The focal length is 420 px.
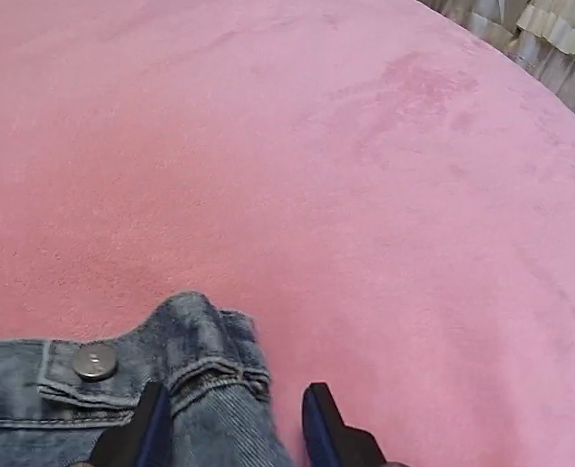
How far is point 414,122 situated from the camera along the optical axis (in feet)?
0.94

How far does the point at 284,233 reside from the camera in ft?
0.64

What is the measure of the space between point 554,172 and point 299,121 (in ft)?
0.65

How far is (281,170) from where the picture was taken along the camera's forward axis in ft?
0.75

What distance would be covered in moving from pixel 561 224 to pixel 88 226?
10.85 inches

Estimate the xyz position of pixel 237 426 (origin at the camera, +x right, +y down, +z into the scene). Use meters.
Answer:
(-0.014, 0.055, 0.111)

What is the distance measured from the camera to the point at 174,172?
0.22m

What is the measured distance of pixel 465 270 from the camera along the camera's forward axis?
0.627 feet

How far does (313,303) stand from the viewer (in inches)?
6.70

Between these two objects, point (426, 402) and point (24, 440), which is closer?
point (24, 440)

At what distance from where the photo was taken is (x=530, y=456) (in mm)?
127

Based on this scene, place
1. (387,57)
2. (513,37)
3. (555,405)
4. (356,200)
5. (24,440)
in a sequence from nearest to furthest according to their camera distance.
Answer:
(24,440) → (555,405) → (356,200) → (387,57) → (513,37)

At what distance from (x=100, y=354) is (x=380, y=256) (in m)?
0.13

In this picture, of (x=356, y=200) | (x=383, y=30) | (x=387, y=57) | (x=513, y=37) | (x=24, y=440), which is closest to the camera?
(x=24, y=440)

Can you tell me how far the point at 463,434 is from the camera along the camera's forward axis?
135 mm

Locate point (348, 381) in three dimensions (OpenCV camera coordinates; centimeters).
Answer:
(2.3, 5.3, 14.7)

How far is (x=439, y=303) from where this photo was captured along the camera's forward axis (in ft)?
0.58

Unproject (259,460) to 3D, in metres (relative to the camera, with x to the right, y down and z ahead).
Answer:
(-0.007, 0.062, 0.104)

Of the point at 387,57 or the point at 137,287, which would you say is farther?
the point at 387,57

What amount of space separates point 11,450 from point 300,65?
1.094 ft

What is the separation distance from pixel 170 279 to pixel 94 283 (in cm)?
3.3

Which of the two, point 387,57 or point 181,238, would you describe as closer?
point 181,238

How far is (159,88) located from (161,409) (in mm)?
252
